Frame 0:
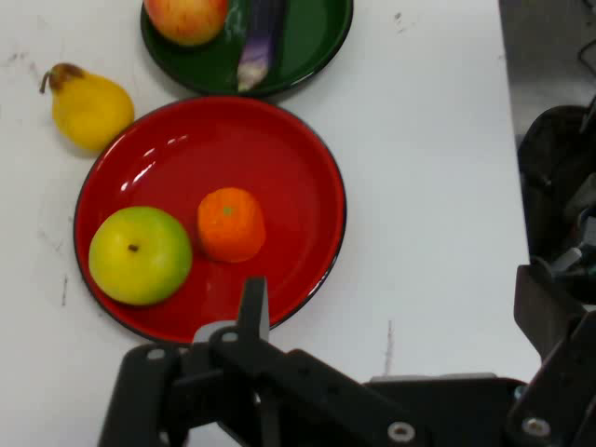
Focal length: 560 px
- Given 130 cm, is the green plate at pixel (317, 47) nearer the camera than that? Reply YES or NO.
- YES
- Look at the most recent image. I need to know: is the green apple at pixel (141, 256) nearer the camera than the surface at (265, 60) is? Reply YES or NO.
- YES
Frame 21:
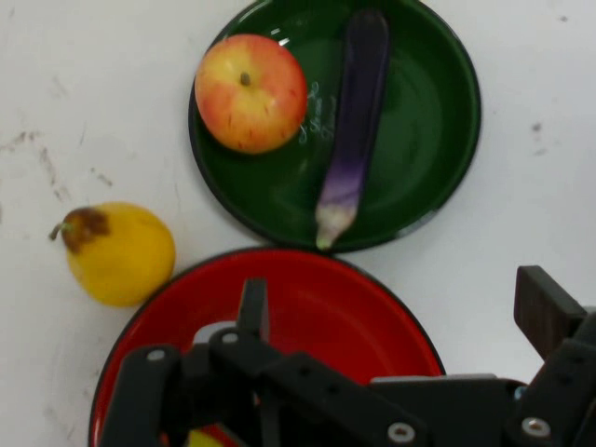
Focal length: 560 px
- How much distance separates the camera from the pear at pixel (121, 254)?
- 38.0 cm
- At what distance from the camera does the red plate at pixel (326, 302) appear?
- 41.1 cm
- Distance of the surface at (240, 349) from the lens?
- 13.0 cm
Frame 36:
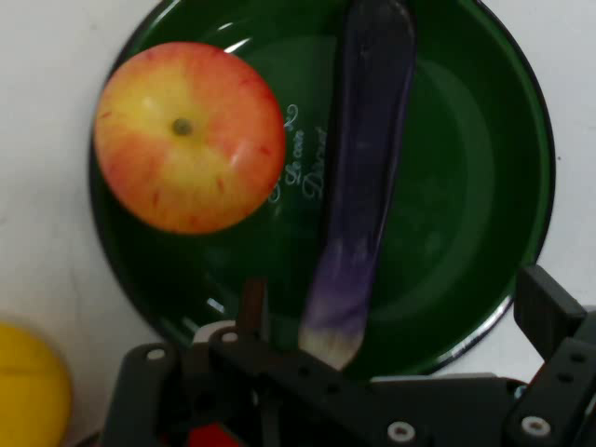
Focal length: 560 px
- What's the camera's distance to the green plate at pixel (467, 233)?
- 29.5 cm
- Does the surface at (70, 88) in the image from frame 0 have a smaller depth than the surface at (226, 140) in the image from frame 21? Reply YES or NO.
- NO
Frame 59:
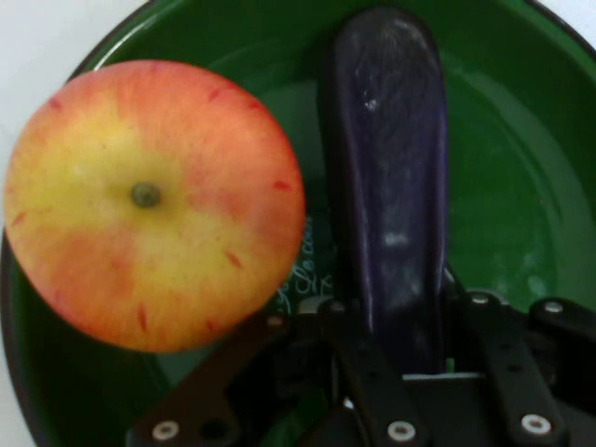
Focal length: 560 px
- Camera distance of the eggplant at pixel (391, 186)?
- 17.3 cm
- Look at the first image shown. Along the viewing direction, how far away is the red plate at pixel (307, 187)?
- 52.3 cm
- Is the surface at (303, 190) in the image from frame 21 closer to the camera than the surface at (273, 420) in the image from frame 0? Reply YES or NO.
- NO
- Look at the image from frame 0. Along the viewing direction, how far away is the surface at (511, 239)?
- 51.3 cm
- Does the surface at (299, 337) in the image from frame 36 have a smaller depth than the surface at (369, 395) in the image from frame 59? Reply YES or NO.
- NO
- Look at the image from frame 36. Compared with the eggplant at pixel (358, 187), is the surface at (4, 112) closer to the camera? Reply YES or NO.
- NO
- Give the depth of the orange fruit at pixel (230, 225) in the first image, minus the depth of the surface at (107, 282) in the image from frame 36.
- 17.5 cm
